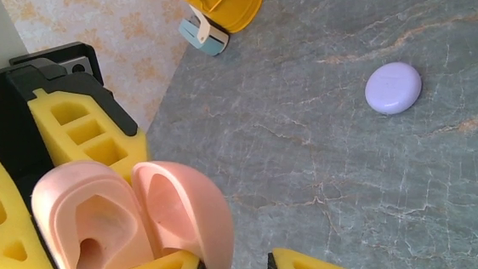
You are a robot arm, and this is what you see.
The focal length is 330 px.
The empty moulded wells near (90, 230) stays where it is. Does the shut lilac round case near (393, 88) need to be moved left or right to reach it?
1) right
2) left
2) left
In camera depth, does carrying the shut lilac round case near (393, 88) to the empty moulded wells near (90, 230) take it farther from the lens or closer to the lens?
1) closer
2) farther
1) closer
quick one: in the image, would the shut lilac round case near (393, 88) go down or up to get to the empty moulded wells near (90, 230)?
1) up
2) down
2) down
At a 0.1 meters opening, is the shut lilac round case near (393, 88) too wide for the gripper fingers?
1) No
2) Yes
1) No
